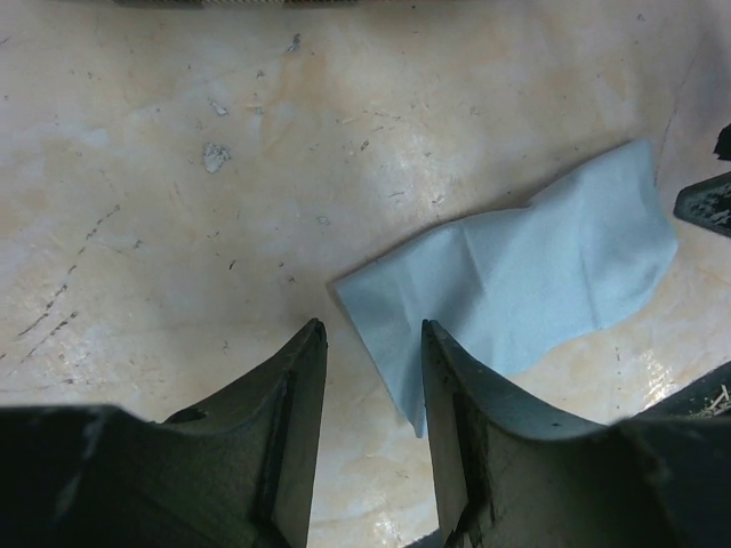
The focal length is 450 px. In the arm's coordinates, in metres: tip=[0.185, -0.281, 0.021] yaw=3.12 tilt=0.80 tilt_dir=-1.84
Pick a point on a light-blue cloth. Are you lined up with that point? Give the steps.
Light-blue cloth: at (546, 273)
Spot straight below the gripper: (369, 328)
Error right in the picture ≈ 0.069 m
Error up in the picture ≈ 0.016 m
Picture right, in the arm's axes = (cos(yaw), sin(yaw)) = (cos(3.12), sin(3.12)) = (-1.000, 0.022)
Picture up, in the arm's axes = (-sin(yaw), cos(yaw)) = (-0.022, -1.000)
Move = error right * picture right + error up * picture up = 0.069 * (-1.000, 0.022) + 0.016 * (-0.022, -1.000) = (-0.069, -0.014) m
Target = tip + move = (0.185, -0.281) + (-0.069, -0.014) = (0.116, -0.295) m
Length of the move = sqrt((-0.069)^2 + (-0.014)^2) = 0.070 m
Lined up (within 0.02 m)? 0.070 >= 0.02, so no
